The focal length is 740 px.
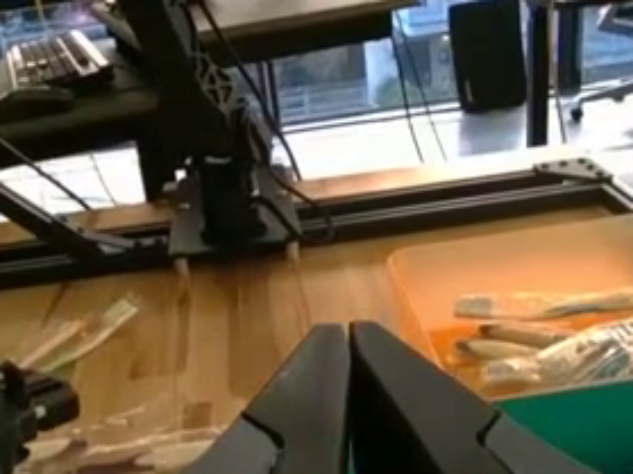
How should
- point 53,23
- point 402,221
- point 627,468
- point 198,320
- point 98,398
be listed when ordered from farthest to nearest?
1. point 53,23
2. point 402,221
3. point 198,320
4. point 98,398
5. point 627,468

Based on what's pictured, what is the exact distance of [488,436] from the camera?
0.228 feet

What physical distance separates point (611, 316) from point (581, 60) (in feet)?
11.43

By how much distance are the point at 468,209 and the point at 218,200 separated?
0.801 feet

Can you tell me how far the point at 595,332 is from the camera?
0.49m

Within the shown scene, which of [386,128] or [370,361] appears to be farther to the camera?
[386,128]

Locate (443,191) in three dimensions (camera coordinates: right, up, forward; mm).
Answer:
(133, 48, 776)

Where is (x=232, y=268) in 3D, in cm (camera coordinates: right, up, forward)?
(-7.9, -3.0, 68.9)

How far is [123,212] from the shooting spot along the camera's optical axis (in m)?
0.84

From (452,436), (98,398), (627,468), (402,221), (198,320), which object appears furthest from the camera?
(402,221)

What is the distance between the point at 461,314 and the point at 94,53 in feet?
3.08

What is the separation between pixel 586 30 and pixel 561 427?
3.65 metres

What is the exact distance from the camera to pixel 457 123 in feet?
11.76

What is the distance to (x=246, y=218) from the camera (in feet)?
2.31

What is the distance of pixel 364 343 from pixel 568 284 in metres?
0.50

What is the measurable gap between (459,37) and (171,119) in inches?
118.98

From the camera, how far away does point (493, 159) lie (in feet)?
2.77

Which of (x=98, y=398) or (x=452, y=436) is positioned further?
(x=98, y=398)

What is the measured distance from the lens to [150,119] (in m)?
1.05

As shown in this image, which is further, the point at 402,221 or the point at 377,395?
the point at 402,221

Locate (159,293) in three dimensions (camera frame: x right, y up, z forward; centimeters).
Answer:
(-14.2, -5.1, 66.0)

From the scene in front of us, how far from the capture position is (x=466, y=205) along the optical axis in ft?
2.41

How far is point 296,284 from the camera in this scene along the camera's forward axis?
650 millimetres
